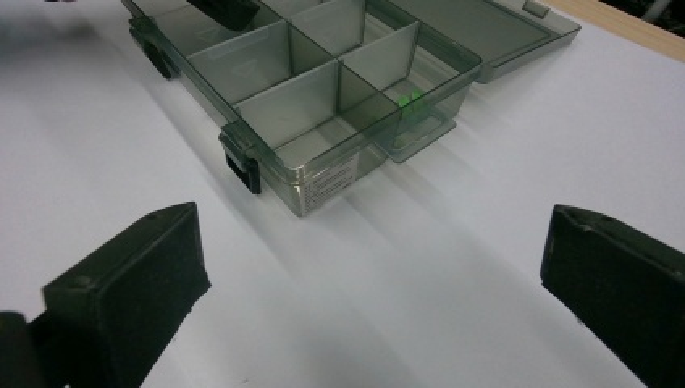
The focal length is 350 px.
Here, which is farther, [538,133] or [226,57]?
[538,133]

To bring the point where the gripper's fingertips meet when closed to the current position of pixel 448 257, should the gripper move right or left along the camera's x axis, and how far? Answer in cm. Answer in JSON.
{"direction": "right", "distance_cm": 4.3}

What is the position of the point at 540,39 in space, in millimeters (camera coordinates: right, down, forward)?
(154, -119, 270)

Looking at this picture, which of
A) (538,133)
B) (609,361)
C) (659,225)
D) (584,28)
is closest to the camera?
(609,361)

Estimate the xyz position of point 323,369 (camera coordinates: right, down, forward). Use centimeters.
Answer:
(-0.7, 7.1, 14.1)

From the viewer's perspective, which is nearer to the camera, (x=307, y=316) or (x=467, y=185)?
(x=307, y=316)

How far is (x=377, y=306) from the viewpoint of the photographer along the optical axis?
0.156 metres

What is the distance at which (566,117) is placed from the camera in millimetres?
229

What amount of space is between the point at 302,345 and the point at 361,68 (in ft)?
0.493

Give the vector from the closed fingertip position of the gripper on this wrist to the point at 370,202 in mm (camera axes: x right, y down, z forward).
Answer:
(6, -2, 74)

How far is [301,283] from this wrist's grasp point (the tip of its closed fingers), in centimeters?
6.5

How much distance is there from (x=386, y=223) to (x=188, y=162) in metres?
0.116

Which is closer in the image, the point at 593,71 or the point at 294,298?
the point at 294,298

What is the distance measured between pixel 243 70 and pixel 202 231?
10.1 centimetres

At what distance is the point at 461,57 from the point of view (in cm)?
20.1

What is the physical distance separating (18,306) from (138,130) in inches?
4.19

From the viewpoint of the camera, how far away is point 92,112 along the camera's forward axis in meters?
0.216

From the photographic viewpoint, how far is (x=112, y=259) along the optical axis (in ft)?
0.202

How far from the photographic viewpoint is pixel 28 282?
15.6 cm

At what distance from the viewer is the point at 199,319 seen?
0.150 meters

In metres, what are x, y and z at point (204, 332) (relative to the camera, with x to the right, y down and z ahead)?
(-0.058, 0.058, 0.147)

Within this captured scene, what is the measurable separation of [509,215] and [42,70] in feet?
1.019

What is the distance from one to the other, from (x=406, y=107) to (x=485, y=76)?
0.341 feet

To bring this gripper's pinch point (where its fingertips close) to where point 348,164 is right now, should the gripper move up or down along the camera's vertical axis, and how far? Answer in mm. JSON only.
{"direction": "up", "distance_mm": 20}

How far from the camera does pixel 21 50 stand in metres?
0.247

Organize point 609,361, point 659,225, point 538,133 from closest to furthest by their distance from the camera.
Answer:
point 609,361 → point 659,225 → point 538,133

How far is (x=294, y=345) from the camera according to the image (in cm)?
14.6
